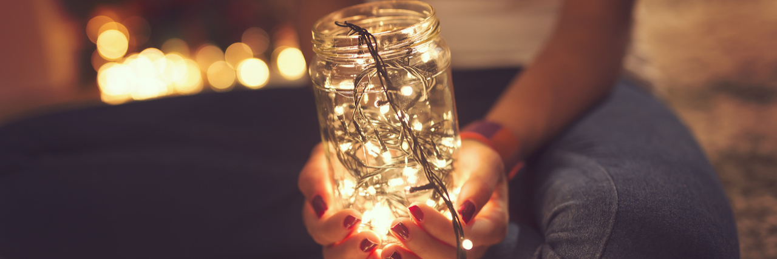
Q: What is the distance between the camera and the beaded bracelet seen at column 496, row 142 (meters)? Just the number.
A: 0.462
